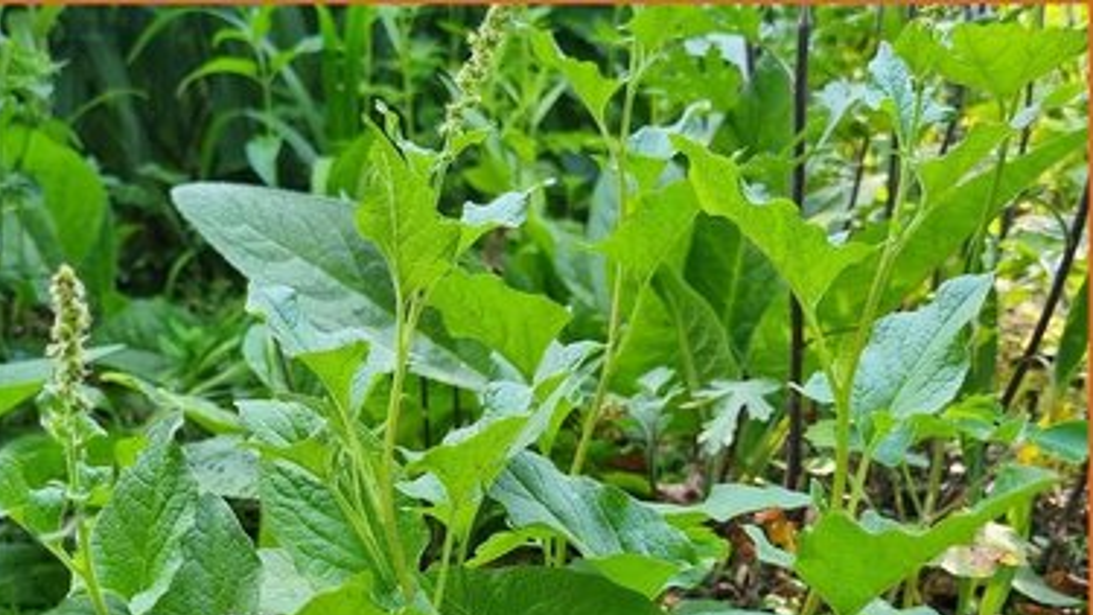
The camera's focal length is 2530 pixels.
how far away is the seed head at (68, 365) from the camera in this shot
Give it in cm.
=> 87
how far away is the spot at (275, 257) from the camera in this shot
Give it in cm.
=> 129
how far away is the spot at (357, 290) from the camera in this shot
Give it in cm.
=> 129
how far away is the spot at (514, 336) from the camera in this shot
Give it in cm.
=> 105
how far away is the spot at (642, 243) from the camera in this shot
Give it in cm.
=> 101
